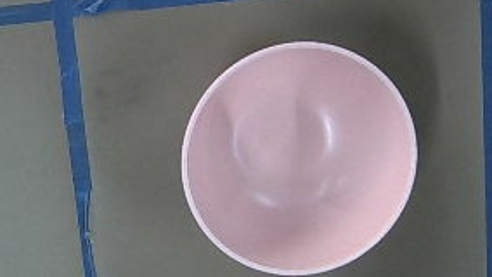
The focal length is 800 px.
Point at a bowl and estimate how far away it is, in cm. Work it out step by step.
Location: (300, 142)
Endpoints: (299, 42), (299, 274)
Apparent size = 274 - 42 = 232 px
Actual size ≈ 11.7 cm
Distance = focal length · actual size / apparent size = 800 · 11.7 / 232 = 40.3 cm
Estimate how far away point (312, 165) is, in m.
0.447
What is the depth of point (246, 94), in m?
0.435
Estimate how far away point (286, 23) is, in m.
0.435
